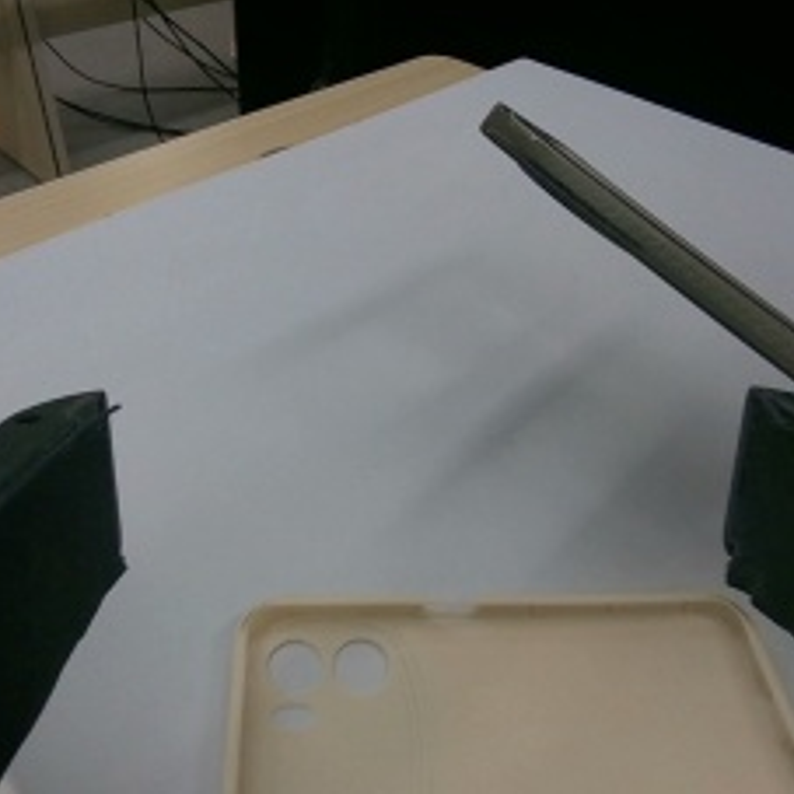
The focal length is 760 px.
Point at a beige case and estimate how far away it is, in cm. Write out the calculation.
Position in the image: (571, 697)
Opposite edges: (232, 694), (781, 694)
Apparent span = 781 - 232 = 549 px
Actual span ≈ 17.0 cm
Depth = focal length × actual span / apparent span = 760 × 17.0 / 549 = 23.5 cm
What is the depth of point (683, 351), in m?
0.362
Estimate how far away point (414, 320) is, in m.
0.373
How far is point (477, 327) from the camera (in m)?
0.372
